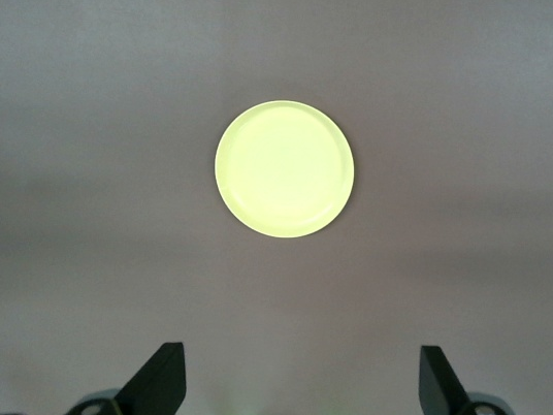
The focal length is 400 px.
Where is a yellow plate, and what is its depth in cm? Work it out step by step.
Location: (285, 168)
Opposite edges: (215, 169), (354, 169)
Size in pixels = 354 − 215 = 139 px
Real size ≈ 18.7 cm
Depth = focal length × real size / size in pixels = 400 × 18.7 / 139 = 53.8 cm
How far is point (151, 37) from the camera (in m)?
0.504
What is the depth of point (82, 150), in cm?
54.2
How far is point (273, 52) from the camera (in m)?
0.508
